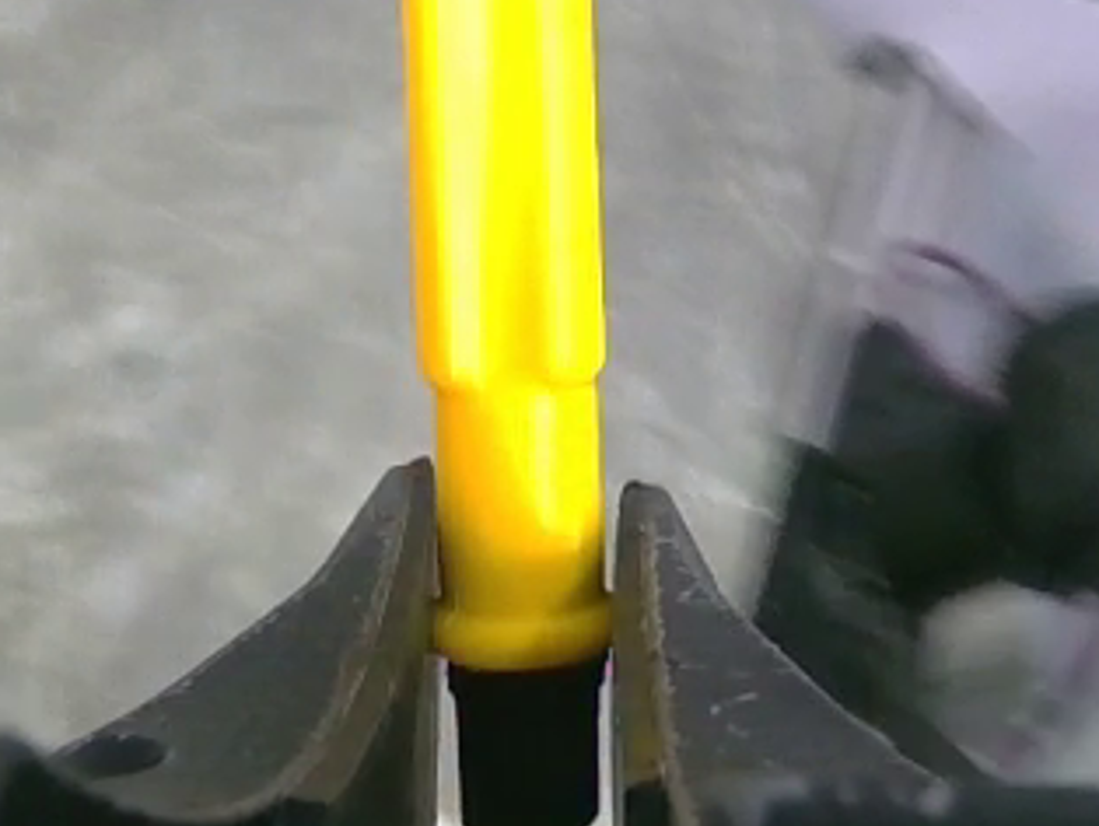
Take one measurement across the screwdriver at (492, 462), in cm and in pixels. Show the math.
True size ≈ 1.5 cm
Edges: (435, 465), (596, 458)
Apparent size = sqrt((596 - 435)^2 + (465 - 458)^2) = 161 px
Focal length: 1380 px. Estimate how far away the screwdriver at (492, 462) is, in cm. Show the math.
Depth = focal length * true size / apparent size = 1380 * 1.5 / 161 = 12.9 cm
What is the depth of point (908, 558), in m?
0.47
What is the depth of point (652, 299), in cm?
48.9
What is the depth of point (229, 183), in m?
0.39
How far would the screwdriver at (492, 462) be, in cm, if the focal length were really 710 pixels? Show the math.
Depth = focal length * true size / apparent size = 710 * 1.5 / 161 = 6.6 cm
